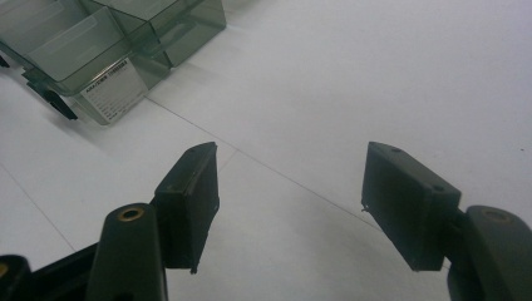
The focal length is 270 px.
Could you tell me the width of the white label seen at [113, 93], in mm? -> 34mm
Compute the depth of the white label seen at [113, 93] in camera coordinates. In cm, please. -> 17.1cm
